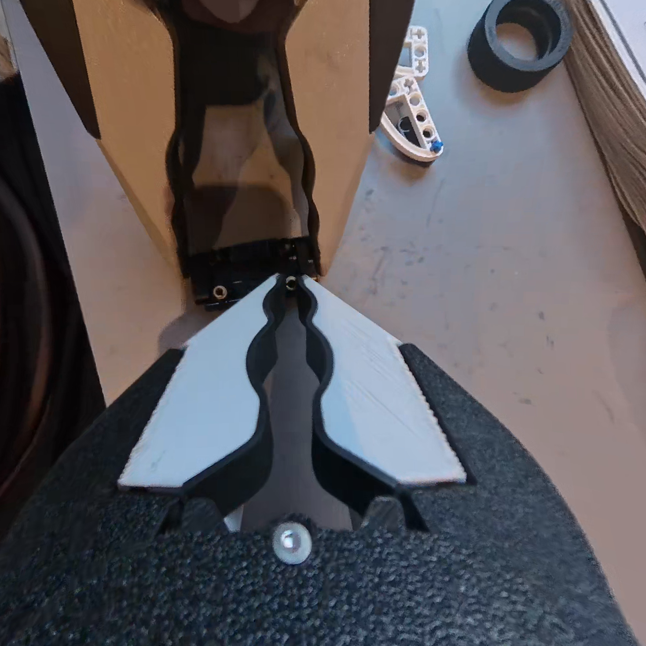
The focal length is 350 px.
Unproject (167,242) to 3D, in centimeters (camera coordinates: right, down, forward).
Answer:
(-6.1, -3.1, 13.3)

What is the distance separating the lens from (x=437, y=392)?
8.6 cm

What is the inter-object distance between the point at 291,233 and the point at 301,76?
0.07m

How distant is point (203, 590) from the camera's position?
0.151 ft

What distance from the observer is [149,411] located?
2.93 inches

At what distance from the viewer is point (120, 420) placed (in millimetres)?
72

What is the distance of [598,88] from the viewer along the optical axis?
0.18 m

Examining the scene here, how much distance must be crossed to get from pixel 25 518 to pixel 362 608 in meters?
0.06

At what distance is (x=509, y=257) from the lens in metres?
0.18

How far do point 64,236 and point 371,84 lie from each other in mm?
145

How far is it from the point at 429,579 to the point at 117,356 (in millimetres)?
153

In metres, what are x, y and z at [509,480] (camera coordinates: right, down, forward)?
(0.033, 0.028, 0.068)

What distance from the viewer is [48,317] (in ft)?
0.73

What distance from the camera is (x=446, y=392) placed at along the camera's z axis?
0.283ft

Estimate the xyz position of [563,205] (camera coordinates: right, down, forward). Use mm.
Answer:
(118, -59, 186)

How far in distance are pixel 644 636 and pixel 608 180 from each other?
0.729 feet

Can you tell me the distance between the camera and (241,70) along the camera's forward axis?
16.6cm

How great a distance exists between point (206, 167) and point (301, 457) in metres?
0.14
